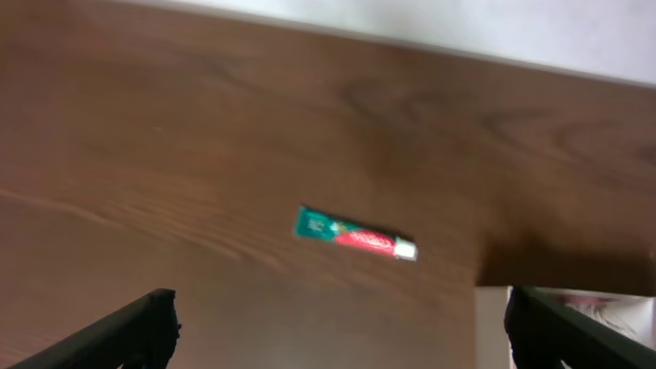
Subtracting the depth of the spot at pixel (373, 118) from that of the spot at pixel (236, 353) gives -76 millimetres.
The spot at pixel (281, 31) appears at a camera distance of 519 millimetres.
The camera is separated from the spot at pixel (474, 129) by 452 millimetres.
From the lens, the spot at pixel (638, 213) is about 405 millimetres away.
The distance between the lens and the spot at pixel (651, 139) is 431 millimetres.
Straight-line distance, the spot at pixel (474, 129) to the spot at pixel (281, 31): 316 millimetres.
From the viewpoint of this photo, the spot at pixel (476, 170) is 435 millimetres away.
